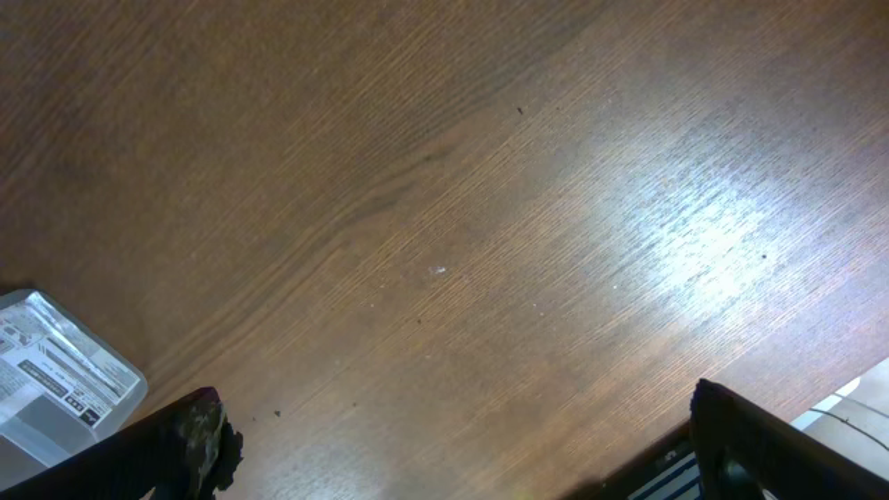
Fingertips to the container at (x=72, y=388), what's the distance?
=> ~29.9 cm
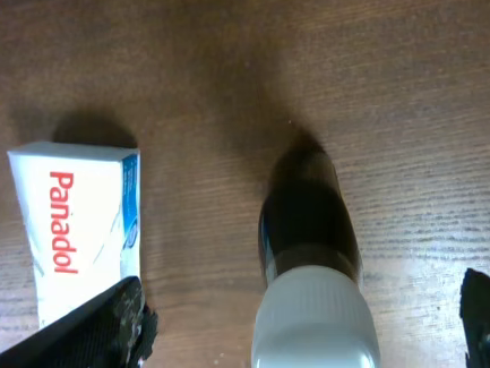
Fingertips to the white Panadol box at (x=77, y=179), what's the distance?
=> ~11.4 cm
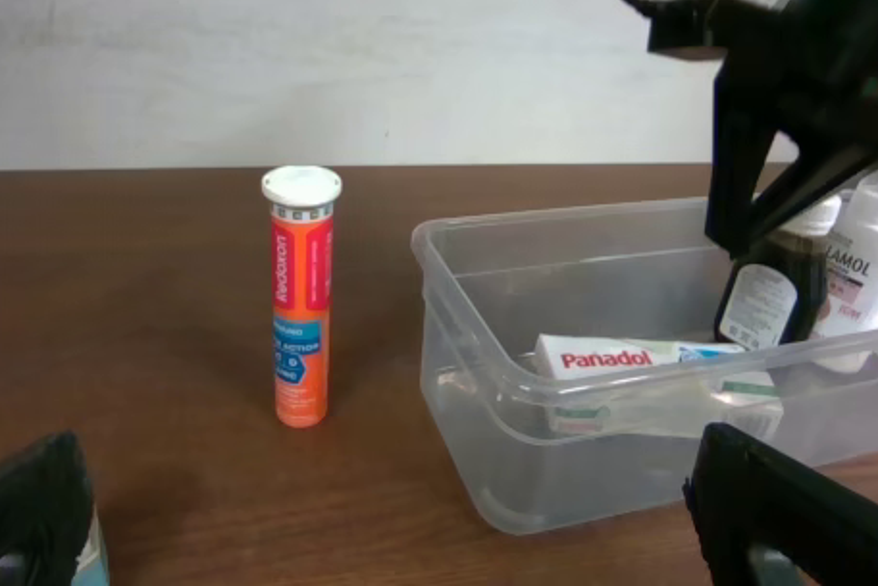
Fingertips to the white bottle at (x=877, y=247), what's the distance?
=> ~38.7 cm
